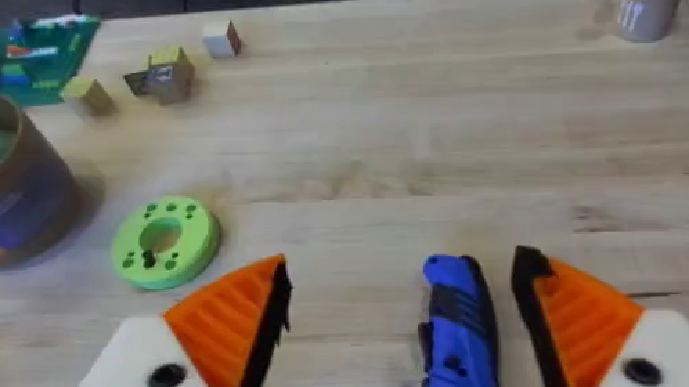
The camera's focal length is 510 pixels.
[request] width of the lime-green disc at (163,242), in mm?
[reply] 91
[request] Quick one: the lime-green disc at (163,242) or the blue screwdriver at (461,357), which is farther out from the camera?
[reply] lime-green disc
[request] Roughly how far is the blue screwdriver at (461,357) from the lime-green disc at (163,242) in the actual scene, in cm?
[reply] 28.6
